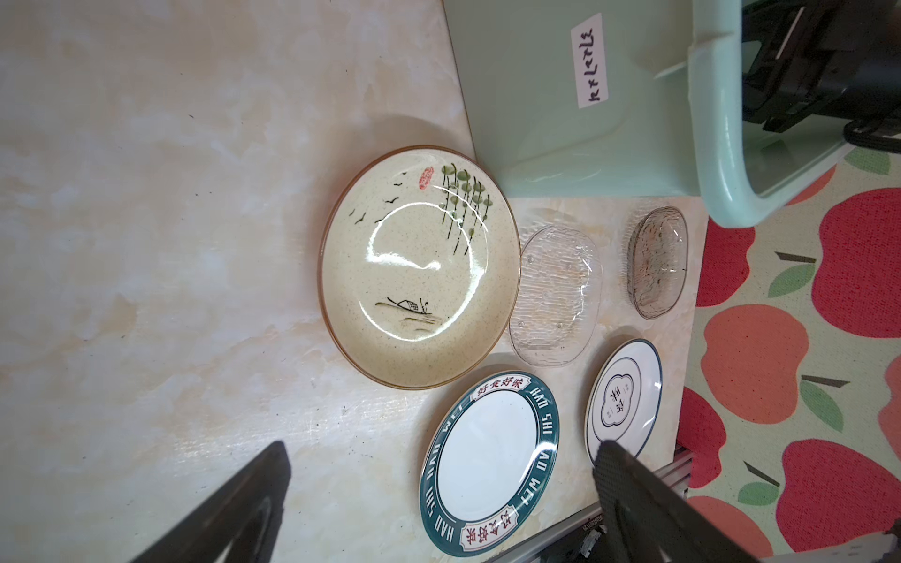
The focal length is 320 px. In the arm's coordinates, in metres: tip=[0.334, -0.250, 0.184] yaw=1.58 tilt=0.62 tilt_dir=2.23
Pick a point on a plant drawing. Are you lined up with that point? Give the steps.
Plant drawing: pixel (465, 188)
Going straight down, the gripper lands at: (337, 336)
Error right in the image ≈ 0.113 m
Error up in the image ≈ 0.103 m
Image right, in the arm's axes = (cos(yaw), sin(yaw)) = (cos(1.58), sin(1.58)) = (-0.009, 1.000)
Image up, in the arm's axes = (-sin(yaw), cos(yaw)) = (-1.000, -0.009)
Move = error right × image right + error up × image up = 0.113 × (-0.009, 1.000) + 0.103 × (-1.000, -0.009) = (-0.104, 0.112) m
Target = tip + move = (0.334, -0.250) + (-0.104, 0.112) = (0.230, -0.138) m
Length of the move = √((-0.104)² + 0.112²) = 0.153 m
Lined up (within 0.02 m)? 0.153 ≥ 0.02, so no
